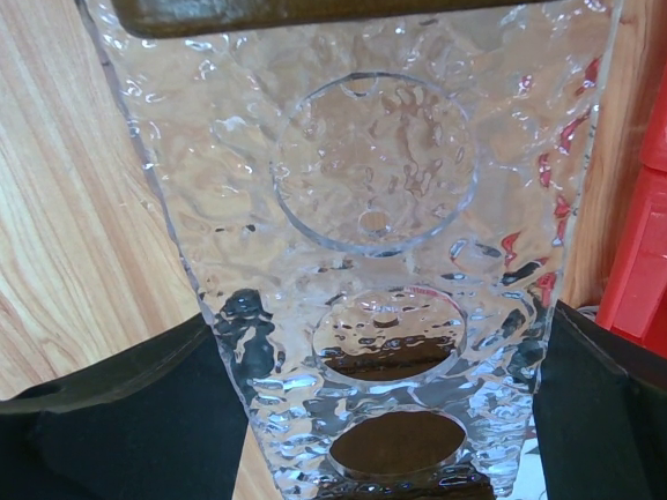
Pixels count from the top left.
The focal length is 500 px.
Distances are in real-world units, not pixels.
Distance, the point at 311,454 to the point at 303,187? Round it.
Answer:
0.07 m.
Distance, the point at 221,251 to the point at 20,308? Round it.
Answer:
0.21 m.
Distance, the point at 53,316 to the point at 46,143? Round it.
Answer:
0.09 m.
